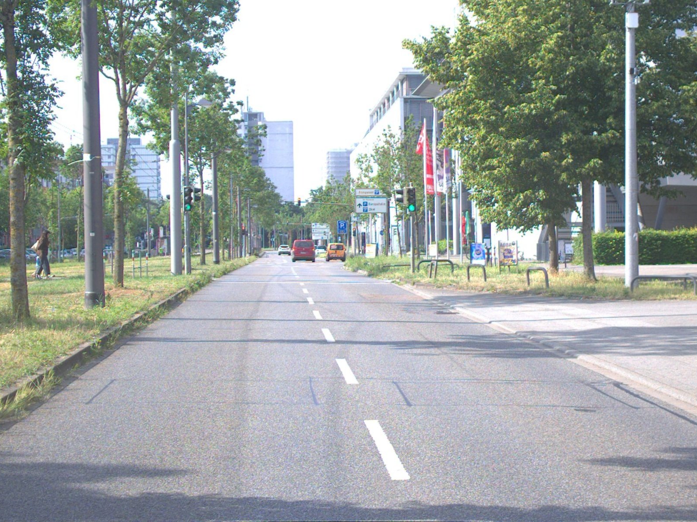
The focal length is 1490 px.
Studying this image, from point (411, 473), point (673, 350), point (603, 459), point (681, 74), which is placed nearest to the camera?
point (411, 473)

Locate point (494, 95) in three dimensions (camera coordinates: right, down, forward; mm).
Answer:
(3752, -4256, 38441)

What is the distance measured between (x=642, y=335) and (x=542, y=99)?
17134 mm

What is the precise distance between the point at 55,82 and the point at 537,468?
42.5 feet

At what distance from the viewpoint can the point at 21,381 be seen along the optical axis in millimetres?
13362

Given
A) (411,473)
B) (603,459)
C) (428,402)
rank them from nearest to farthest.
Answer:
(411,473)
(603,459)
(428,402)

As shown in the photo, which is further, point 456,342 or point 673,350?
point 456,342

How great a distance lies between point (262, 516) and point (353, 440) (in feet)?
9.50

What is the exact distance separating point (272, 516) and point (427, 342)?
12.9 metres

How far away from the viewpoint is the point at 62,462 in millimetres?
9928

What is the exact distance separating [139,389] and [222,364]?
2748mm

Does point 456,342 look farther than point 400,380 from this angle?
Yes

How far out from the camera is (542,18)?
37710 mm

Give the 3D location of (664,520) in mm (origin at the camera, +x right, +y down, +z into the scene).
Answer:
(1715, 1399, 8093)

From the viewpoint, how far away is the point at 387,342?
68.5 feet

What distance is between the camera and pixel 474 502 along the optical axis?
8658mm

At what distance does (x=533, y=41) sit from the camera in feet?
125

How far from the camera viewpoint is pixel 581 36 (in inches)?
1481

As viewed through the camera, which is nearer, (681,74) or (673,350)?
(673,350)

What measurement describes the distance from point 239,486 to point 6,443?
8.39 ft

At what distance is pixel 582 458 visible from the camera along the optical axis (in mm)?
10374

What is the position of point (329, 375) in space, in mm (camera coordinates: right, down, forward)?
(-201, 1226, 16140)

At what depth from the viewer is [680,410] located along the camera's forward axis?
13318 mm
